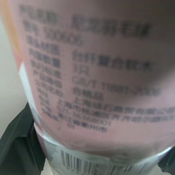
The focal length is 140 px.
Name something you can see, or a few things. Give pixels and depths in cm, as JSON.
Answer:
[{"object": "tube", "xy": [103, 90], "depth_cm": 4.4}]

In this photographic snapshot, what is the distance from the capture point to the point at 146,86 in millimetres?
43

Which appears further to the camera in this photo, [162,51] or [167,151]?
[167,151]

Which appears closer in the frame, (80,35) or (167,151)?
(80,35)

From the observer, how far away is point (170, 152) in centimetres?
6.3

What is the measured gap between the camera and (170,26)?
3.5cm

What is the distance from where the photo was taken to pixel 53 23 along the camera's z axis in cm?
3.8

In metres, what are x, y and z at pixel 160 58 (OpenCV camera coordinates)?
(0.020, -0.008, 0.039)

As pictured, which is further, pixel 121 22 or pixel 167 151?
pixel 167 151

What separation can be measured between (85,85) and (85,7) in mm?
21

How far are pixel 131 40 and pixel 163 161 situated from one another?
0.200 feet

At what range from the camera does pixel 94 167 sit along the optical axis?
56 millimetres

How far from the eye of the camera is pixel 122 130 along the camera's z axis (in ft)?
0.167

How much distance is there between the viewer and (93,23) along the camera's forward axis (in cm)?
3.6

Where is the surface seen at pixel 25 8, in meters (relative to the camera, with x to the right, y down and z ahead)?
(-0.017, -0.022, 0.038)

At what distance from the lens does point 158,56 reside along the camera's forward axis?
3.9cm

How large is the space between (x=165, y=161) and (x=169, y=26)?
0.061 m

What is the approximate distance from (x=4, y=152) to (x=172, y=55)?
6.6 cm
